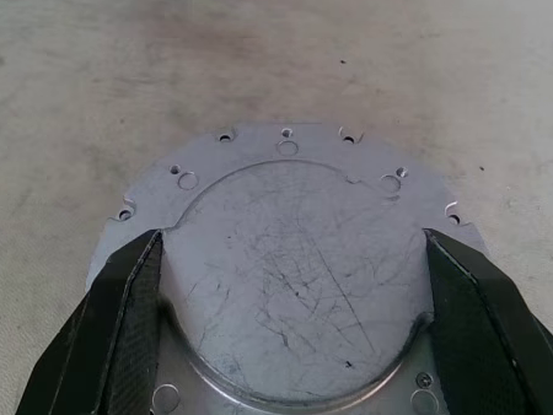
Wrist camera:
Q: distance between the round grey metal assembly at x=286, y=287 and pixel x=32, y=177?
~8.0 cm.
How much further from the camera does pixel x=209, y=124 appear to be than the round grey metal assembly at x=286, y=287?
~4.7 cm.
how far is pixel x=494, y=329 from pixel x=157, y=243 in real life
~6.2 cm.
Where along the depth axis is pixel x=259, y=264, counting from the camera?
~10.0 cm.
